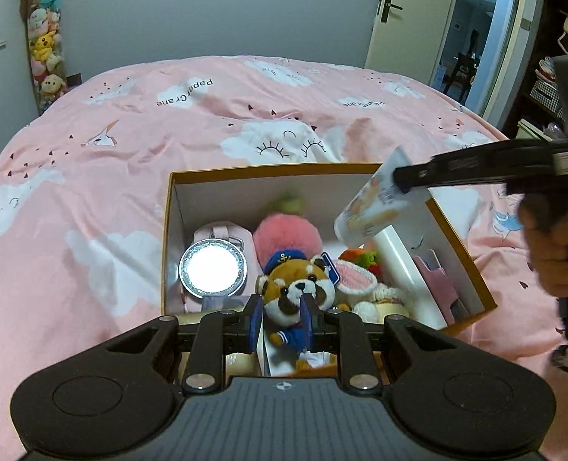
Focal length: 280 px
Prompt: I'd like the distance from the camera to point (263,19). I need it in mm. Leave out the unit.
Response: 1560

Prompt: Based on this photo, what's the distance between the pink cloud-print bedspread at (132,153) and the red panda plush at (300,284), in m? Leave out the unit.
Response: 0.386

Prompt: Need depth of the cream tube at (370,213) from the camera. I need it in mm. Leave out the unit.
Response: 223

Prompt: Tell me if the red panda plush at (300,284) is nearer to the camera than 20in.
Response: yep

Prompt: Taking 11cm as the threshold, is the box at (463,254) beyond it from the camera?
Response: yep

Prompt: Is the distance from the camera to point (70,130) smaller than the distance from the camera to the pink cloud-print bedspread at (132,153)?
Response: nope

